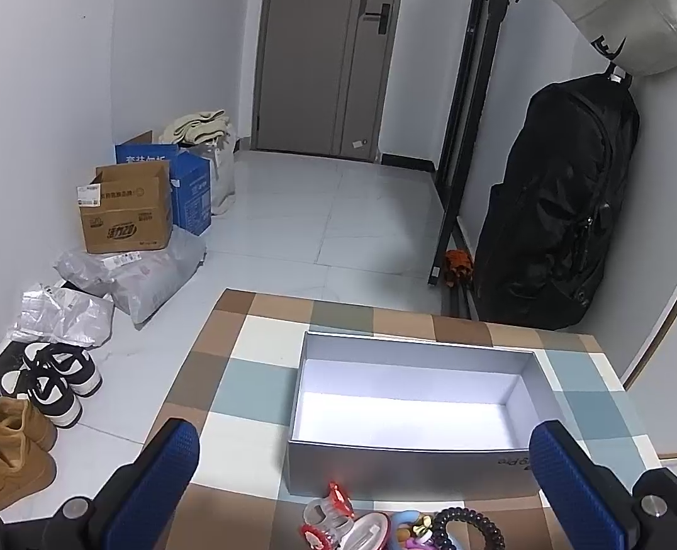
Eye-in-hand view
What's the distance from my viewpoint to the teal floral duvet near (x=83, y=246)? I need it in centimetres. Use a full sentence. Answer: I can't tell, because I don't see any teal floral duvet.
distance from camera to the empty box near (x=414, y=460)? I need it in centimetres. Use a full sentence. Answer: Looking through the camera, the empty box near (x=414, y=460) is about 19.4 centimetres away.
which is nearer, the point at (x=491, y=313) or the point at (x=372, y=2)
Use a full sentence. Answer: Weighing the point at (x=491, y=313) against the point at (x=372, y=2) for camera distance, the nearer is the point at (x=491, y=313).
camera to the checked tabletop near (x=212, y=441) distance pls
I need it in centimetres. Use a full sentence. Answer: Measured from the camera, the checked tabletop near (x=212, y=441) is 24.6 centimetres away.
